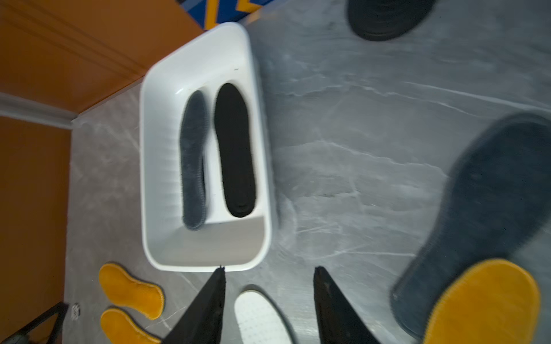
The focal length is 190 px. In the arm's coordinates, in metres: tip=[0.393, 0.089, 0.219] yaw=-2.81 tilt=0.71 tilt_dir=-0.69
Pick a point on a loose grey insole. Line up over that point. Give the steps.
Loose grey insole: at (492, 191)
Going straight down, the gripper lands at: (329, 224)
Offset right in the picture ≈ 0.178 m
Offset up in the picture ≈ 0.043 m
Picture right, in the arm's axes = (cos(yaw), sin(yaw)) = (cos(-2.81), sin(-2.81)) = (-0.946, -0.326)
Picture up, in the arm's axes = (-sin(yaw), cos(yaw)) = (0.326, -0.946)
Move = offset right × picture right + offset up × picture up = 0.178 × (-0.946, -0.326) + 0.043 × (0.326, -0.946) = (-0.154, -0.099) m
Target = tip + move = (0.393, 0.089) + (-0.154, -0.099) = (0.239, -0.010) m
Distance to move = √((-0.154)² + (-0.099)²) = 0.183 m
Already lined up (within 0.02 m)? 0.183 ≥ 0.02, so no
